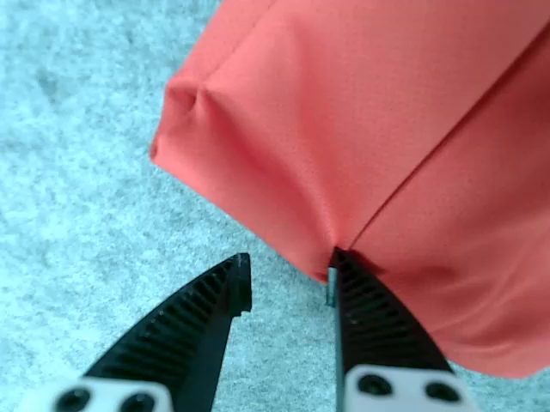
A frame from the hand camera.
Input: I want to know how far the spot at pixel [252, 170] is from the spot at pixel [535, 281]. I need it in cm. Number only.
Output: 10.4
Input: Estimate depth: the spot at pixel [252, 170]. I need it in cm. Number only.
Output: 12.3
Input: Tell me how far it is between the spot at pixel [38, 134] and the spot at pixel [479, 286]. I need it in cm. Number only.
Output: 15.7
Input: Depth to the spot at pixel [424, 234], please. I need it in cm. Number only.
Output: 12.8
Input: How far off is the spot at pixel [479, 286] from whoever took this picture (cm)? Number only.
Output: 13.5
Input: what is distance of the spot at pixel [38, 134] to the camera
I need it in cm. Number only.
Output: 12.8
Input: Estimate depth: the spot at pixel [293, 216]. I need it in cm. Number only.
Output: 13.0
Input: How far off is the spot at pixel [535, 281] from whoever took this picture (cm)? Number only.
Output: 13.4
